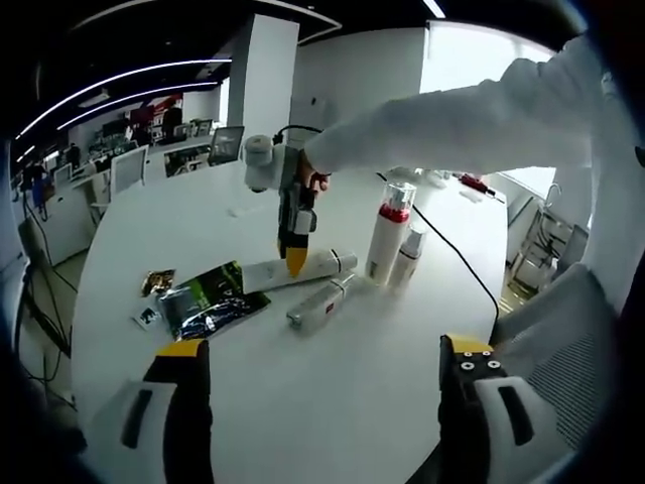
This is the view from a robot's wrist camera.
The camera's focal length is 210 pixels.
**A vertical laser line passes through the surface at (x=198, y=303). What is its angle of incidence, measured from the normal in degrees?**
1

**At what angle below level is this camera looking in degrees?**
33

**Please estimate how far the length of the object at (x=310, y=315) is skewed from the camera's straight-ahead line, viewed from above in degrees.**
40

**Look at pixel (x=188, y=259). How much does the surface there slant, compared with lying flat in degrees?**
0

